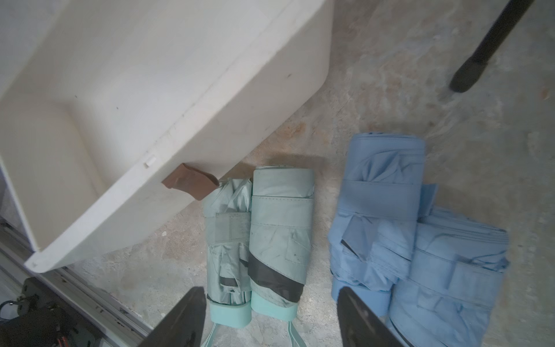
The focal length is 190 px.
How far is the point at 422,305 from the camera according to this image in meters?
0.168

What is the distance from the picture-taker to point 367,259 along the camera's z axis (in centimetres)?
17.6

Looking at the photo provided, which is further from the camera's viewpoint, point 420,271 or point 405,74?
point 405,74

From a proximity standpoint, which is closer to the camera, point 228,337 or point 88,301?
point 228,337

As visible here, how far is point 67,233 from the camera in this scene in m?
0.146

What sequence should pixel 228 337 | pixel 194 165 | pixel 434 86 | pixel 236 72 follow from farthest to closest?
pixel 228 337
pixel 434 86
pixel 194 165
pixel 236 72

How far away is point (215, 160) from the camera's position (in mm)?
157

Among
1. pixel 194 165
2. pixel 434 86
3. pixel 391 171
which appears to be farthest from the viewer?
pixel 434 86

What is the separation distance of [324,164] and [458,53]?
167mm

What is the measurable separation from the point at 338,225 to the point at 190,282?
0.222 m

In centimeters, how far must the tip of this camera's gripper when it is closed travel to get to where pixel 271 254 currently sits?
11.0

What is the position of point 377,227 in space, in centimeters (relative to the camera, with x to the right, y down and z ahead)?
(9.7, 3.7, 17.5)

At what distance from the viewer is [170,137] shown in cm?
11.5

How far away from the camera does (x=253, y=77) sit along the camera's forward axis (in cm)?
10.4

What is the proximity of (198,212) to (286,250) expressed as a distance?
145mm

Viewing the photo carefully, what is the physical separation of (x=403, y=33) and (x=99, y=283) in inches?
21.65

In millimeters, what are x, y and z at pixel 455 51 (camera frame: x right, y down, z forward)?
(190, -126, 198)

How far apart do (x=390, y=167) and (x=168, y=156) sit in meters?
0.174

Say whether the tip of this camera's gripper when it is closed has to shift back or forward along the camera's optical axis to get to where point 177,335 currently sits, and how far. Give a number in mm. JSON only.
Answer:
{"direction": "back", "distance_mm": 29}

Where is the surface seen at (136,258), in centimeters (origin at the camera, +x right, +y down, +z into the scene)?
(-21.2, 11.2, 31.0)

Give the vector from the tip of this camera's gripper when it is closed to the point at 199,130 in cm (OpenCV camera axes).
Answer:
(-4.1, -7.9, 1.8)

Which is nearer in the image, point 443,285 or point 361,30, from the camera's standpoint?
point 443,285

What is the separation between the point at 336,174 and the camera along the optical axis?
22.6 cm

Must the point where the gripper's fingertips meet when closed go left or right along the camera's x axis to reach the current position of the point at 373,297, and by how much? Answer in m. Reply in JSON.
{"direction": "right", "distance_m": 0.099}

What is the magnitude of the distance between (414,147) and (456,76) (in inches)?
3.30

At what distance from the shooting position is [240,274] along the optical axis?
0.225 meters

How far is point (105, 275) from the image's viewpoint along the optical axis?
0.328 m
